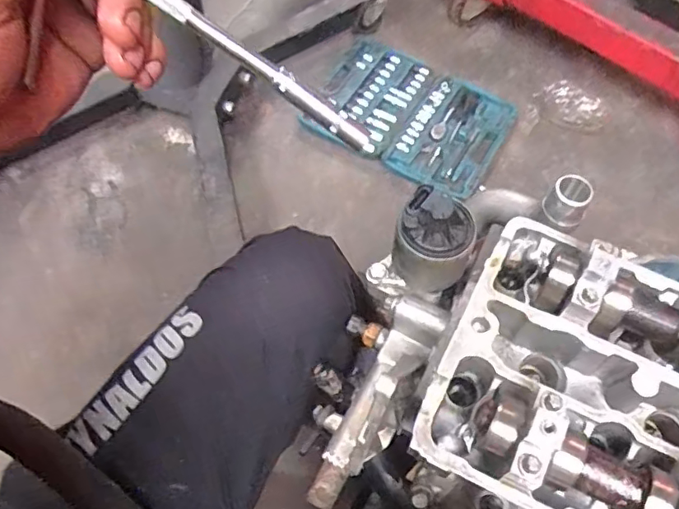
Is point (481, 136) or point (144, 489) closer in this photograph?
point (144, 489)

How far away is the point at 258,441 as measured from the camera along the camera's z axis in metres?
0.447

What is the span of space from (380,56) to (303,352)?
36.72 inches

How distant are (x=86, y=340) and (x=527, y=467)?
2.694 ft

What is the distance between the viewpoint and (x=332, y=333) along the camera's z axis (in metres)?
0.447

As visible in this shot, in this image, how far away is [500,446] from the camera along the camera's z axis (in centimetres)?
30.0

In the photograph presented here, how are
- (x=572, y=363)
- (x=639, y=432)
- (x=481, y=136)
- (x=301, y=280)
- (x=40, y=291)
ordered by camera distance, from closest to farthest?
(x=639, y=432) < (x=572, y=363) < (x=301, y=280) < (x=40, y=291) < (x=481, y=136)

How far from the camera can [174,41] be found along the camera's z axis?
940mm

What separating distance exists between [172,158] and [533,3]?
2.690ft

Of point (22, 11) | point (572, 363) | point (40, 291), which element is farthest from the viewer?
point (40, 291)

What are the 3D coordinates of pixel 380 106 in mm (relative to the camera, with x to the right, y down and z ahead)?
(89, -307, 1150)

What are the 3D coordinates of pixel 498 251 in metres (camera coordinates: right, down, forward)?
(0.116, -0.002, 0.387)

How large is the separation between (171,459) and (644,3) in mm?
1524

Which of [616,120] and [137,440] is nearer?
[137,440]

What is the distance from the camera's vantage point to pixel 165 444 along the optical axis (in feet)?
1.406

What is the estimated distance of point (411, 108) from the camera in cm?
116.0

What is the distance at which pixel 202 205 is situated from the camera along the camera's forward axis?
93.9 cm

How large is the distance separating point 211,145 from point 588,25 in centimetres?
78.1

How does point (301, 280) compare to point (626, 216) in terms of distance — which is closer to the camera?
point (301, 280)

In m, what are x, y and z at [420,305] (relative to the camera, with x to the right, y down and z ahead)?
(0.062, 0.040, 0.408)

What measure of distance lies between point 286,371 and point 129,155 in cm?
77.4

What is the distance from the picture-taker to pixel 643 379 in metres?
0.330

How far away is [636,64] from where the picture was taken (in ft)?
3.495
